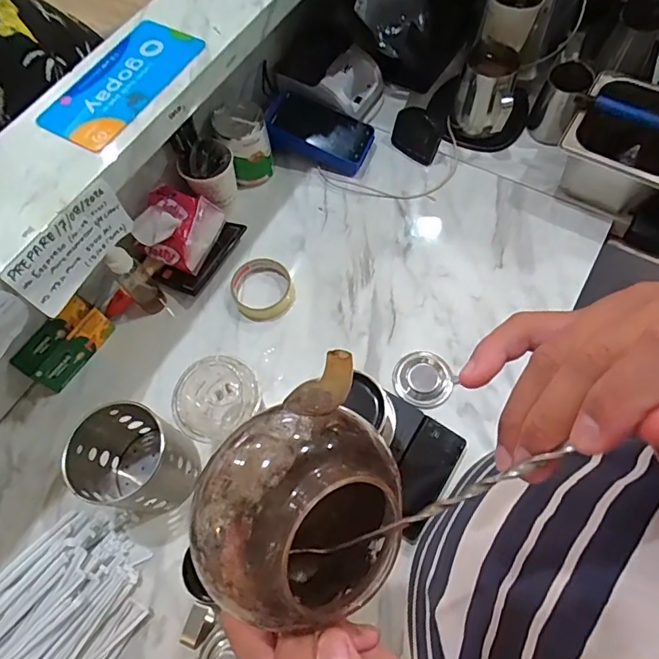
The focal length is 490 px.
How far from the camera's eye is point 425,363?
0.62 meters

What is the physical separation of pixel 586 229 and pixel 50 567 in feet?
2.62

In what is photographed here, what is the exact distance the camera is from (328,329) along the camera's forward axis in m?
0.66

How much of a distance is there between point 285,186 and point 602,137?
0.45 m

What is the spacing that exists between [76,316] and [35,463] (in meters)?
0.19

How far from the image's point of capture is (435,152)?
768 millimetres

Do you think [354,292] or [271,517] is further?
[354,292]

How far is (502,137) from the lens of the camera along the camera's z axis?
2.442 ft

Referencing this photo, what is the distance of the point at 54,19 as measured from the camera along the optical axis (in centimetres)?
77.2

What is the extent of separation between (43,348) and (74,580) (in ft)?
0.90

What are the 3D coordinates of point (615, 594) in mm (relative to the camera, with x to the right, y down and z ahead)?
(124, 115, 211)

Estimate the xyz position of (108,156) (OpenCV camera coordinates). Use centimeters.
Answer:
(-21.5, -16.9, 47.4)

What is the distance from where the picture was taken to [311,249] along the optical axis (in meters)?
0.71

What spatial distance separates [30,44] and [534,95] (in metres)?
0.78

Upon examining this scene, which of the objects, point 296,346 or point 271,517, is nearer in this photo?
point 271,517

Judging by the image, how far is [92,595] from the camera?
1.685 ft

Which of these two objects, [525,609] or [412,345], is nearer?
[525,609]

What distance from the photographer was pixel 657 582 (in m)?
0.20

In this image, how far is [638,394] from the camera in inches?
5.73

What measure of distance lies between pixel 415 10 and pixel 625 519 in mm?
777

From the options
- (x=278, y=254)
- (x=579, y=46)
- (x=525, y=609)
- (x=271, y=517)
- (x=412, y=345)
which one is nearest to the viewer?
(x=271, y=517)

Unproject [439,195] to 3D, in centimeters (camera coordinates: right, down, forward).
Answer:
(16.5, -20.0, 72.9)

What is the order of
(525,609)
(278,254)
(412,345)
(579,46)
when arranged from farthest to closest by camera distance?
(579,46)
(278,254)
(412,345)
(525,609)
